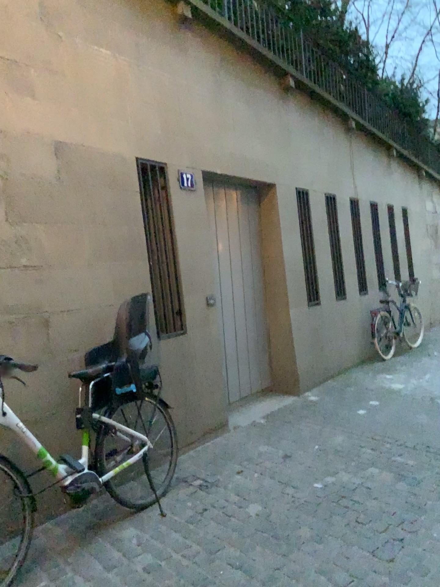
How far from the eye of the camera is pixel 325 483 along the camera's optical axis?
3127 mm

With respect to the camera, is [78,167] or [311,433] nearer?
[78,167]

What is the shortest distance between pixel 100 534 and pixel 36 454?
0.59m

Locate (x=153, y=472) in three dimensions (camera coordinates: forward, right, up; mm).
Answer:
(3322, -447, -1264)

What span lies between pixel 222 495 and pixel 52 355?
1366mm

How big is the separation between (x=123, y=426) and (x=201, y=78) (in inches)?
126

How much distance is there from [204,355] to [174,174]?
1553 mm

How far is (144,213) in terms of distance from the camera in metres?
3.84

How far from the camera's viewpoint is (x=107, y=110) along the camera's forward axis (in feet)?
11.6

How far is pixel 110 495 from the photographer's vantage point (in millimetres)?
2902

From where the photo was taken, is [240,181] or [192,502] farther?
[240,181]

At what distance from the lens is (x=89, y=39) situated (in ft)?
11.3

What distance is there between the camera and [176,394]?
390 cm

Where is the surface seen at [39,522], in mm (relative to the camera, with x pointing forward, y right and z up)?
(2520, -932, -1219)

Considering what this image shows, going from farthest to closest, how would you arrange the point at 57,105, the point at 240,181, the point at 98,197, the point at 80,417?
the point at 240,181, the point at 98,197, the point at 57,105, the point at 80,417

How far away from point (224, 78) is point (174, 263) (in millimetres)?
2084

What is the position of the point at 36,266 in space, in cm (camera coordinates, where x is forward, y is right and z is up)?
(297, -111, 13)

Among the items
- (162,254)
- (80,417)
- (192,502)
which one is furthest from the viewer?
(162,254)

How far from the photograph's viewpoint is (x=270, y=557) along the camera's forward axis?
7.84 ft

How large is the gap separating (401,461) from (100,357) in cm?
220

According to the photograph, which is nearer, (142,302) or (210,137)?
(142,302)

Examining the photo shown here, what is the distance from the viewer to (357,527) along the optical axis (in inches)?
103

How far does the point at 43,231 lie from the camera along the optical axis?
3.03 meters
